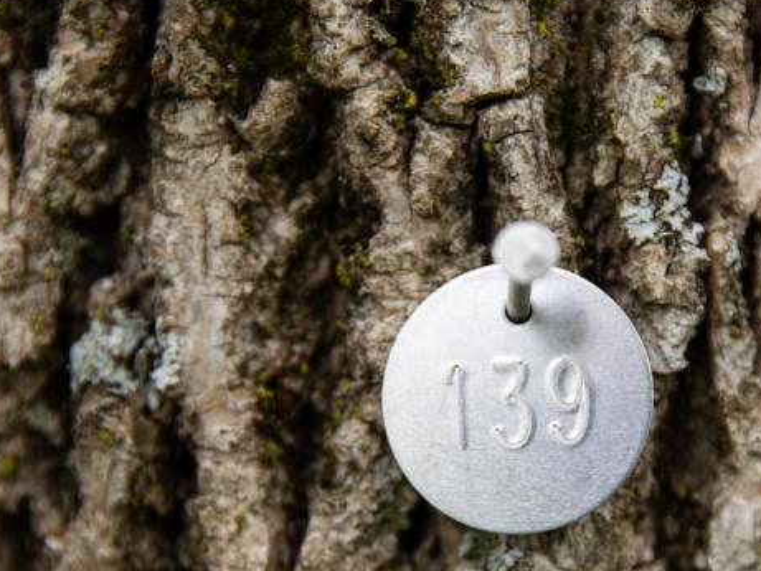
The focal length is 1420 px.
depth of pixel (x=750, y=182): 0.178 m
the silver tag at pixel (x=519, y=396) → pixel (x=588, y=325) length: 0.012 m
pixel (x=319, y=380) ↔ pixel (x=392, y=510) distance: 0.019 m
depth of the silver tag at pixel (x=519, y=396): 0.170 m
pixel (x=392, y=510) depth estimate: 0.178 m
estimated depth of pixel (x=588, y=325): 0.169 m
